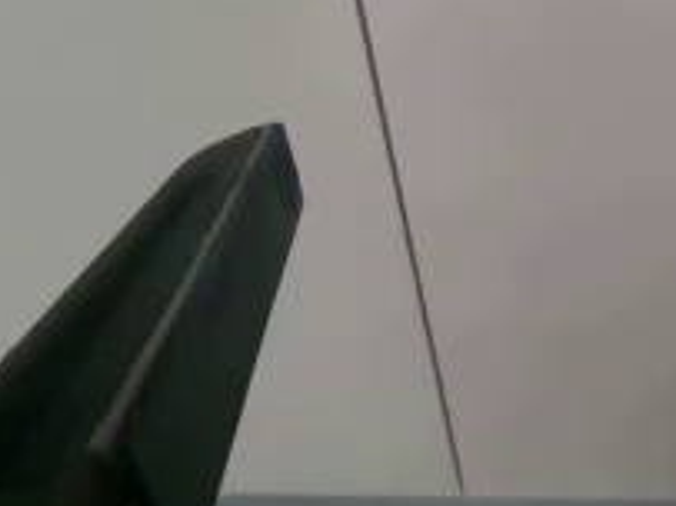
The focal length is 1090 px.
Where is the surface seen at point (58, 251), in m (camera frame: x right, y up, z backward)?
(-0.132, 0.002, -0.580)

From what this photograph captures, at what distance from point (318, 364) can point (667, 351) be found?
192 millimetres

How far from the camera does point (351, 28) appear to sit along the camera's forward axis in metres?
0.442

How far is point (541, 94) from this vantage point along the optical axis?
44.9 cm

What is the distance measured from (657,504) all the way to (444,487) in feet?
0.607

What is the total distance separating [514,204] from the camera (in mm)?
499

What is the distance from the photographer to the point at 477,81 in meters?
0.449

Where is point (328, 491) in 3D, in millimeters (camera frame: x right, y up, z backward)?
(-3, -152, -723)

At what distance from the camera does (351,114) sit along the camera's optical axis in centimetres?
47.7

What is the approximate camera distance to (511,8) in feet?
1.374

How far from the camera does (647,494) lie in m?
0.674

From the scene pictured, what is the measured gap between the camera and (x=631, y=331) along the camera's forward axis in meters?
0.554

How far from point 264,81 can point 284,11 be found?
38mm

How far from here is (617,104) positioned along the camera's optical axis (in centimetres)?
44.3

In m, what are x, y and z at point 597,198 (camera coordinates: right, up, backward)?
(0.118, 0.025, -0.486)
